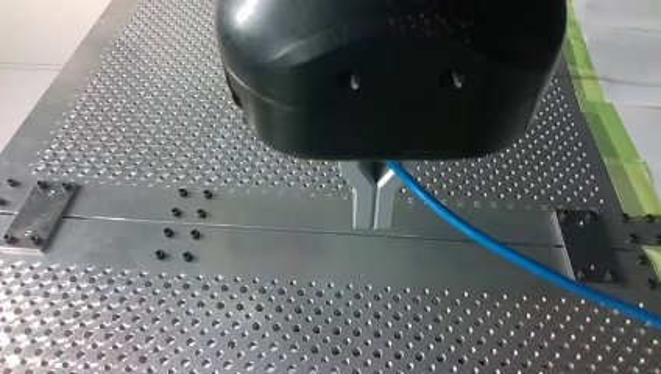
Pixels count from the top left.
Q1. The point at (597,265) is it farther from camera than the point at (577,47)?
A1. No

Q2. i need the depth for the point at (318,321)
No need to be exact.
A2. Approximately 47 centimetres.

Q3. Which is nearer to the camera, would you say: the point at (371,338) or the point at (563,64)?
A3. I'd say the point at (371,338).

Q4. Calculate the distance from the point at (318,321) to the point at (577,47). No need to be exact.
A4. 65 centimetres or so.

